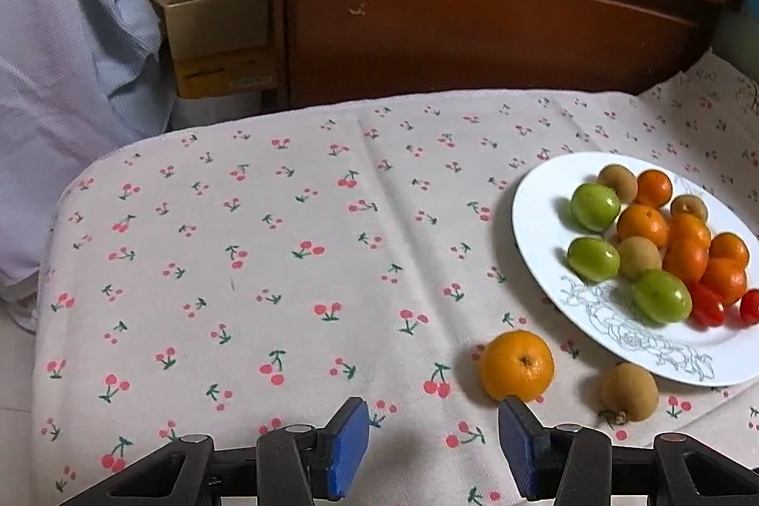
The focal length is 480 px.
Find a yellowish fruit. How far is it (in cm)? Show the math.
Pixel: (518, 363)
Endpoints: (479, 364), (554, 367)
Size in pixels = sqrt((554 - 479)^2 + (367 - 364)^2) = 75 px
Real size ≈ 3.4 cm
Distance = focal length * real size / size in pixels = 480 * 3.4 / 75 = 21.8 cm
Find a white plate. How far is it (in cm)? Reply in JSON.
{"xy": [727, 354], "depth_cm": 23.7}
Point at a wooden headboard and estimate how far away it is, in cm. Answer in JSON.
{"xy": [386, 1], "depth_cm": 35.8}
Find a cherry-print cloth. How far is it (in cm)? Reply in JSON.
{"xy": [237, 279], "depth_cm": 24.4}
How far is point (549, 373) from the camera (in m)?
0.21
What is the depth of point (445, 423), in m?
0.21
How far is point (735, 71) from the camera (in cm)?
39.1
